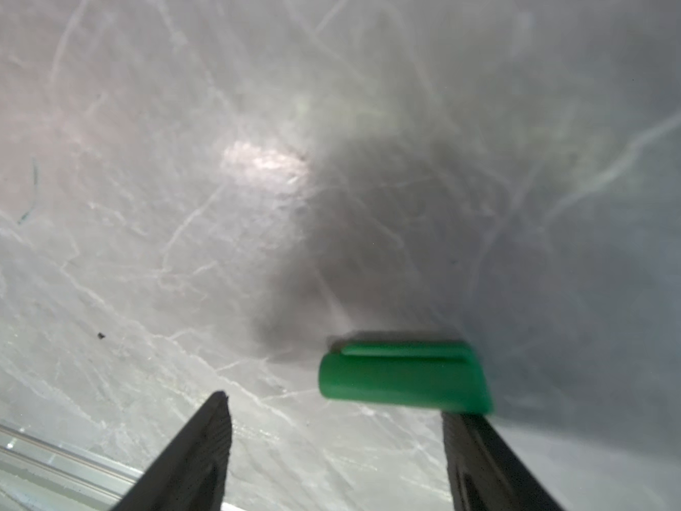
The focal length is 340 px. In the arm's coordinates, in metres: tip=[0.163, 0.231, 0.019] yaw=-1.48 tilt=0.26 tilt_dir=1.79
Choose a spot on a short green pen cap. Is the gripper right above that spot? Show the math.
Short green pen cap: pixel (405, 376)
Where the gripper would land: (340, 405)
Error right in the picture ≈ 0.016 m
Error up in the picture ≈ 0.015 m
Picture right, in the arm's axes = (cos(yaw), sin(yaw)) = (cos(-1.48), sin(-1.48)) = (0.091, -0.996)
Picture up, in the arm's axes = (-sin(yaw), cos(yaw)) = (0.996, 0.091)
Move = error right × picture right + error up × picture up = 0.016 × (0.091, -0.996) + 0.015 × (0.996, 0.091) = (0.016, -0.015) m
Target = tip + move = (0.163, 0.231) + (0.016, -0.015) = (0.179, 0.216) m
Distance to move = √(0.016² + (-0.015)²) = 0.022 m
Lined up (within 0.02 m)? 0.022 ≥ 0.02, so no
